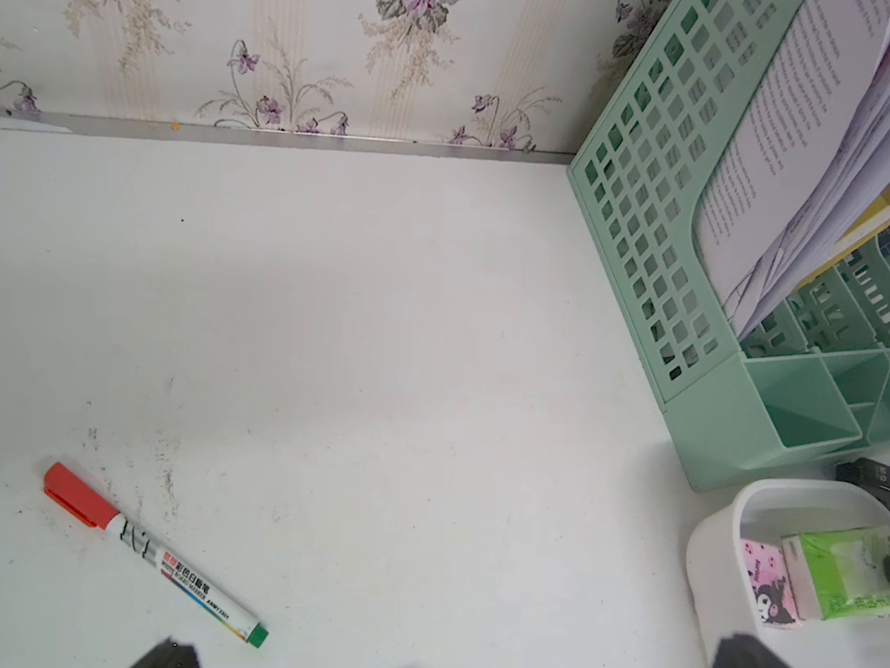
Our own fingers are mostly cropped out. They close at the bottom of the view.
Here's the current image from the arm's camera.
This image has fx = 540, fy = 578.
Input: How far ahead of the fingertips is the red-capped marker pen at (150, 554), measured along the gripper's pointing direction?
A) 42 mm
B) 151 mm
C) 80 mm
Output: B
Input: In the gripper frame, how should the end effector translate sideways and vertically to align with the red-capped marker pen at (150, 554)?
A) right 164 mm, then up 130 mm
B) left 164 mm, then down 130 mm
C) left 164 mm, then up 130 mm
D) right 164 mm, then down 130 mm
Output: B
